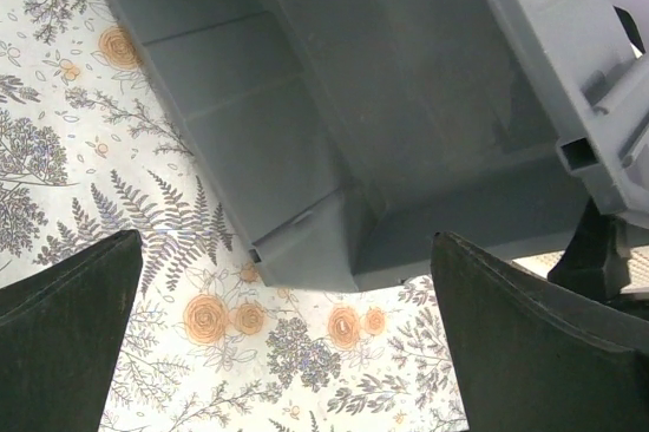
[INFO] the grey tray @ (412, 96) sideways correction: right 9.7 cm
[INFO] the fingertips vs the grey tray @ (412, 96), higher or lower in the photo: lower
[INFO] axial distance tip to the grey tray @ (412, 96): 23.4 cm
